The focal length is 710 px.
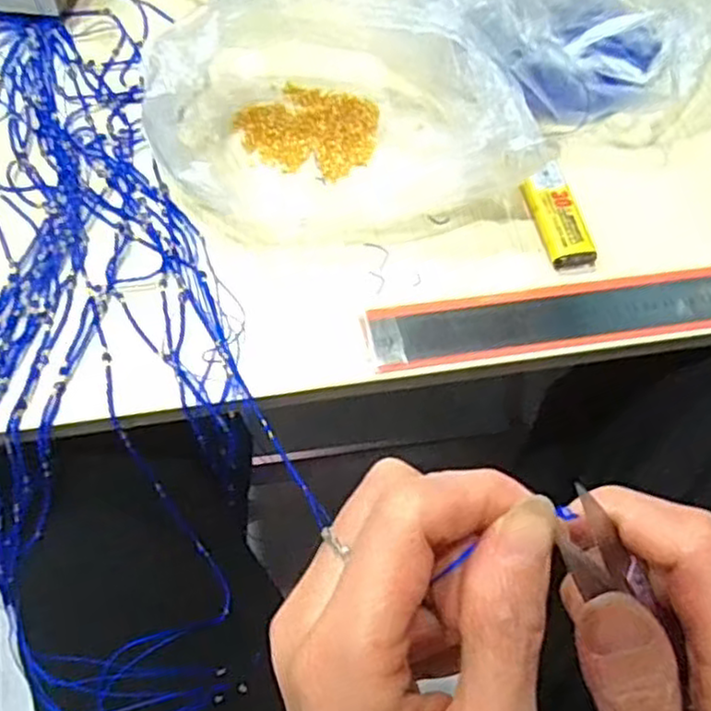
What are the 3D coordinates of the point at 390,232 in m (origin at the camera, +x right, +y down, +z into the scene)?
(0.018, -0.063, 0.364)

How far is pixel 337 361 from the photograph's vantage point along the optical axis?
12.93 inches

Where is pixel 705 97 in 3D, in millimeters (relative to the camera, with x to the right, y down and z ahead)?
(210, -156, 423)

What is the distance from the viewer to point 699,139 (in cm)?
40.3

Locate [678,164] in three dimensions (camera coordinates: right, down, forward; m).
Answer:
(0.181, -0.107, 0.393)

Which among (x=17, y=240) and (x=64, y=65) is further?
(x=64, y=65)

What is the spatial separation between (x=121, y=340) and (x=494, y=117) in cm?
20.2

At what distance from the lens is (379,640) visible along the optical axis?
14.5 cm

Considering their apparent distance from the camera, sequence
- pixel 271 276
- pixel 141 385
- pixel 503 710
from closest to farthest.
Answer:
pixel 503 710 < pixel 141 385 < pixel 271 276

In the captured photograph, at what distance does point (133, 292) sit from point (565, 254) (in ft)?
0.701

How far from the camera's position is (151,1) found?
451 mm

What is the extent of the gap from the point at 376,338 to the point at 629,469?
7.36 inches

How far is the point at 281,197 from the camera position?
37.2cm

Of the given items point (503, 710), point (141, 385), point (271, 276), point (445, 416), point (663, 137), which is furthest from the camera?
point (445, 416)

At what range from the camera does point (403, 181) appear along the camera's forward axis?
377 millimetres

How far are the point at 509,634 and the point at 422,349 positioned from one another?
0.197m

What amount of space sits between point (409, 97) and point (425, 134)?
0.038 m

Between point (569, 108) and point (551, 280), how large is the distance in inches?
3.93

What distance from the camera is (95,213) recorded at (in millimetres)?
360

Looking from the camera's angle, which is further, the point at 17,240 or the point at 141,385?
the point at 17,240

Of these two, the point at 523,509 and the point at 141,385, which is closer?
the point at 523,509

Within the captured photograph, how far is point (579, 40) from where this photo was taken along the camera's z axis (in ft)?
1.301

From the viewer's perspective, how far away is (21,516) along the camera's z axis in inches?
13.07
